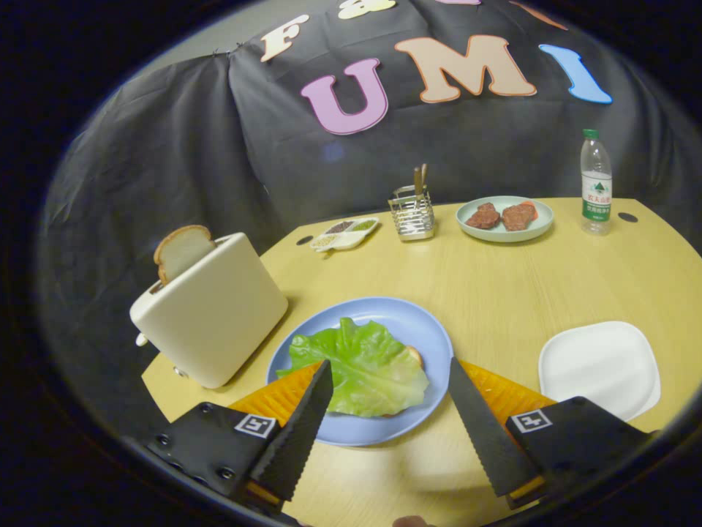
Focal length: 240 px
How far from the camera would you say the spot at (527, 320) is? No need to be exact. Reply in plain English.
The depth of the spot at (527, 320) is 21 cm.
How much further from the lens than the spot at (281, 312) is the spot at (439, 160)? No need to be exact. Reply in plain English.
The extra depth of the spot at (439, 160) over the spot at (281, 312) is 27 cm.
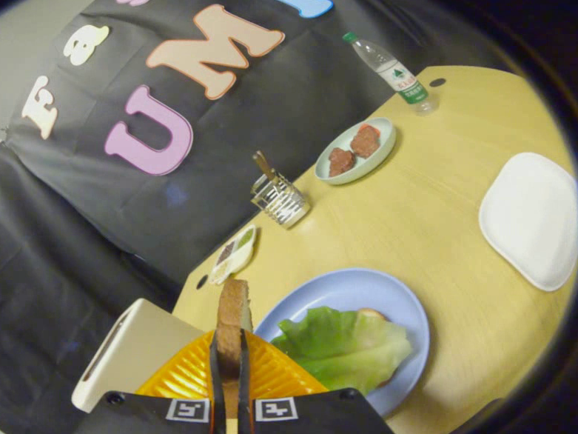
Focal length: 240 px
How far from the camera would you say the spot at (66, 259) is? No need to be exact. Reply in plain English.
The depth of the spot at (66, 259) is 60 cm.
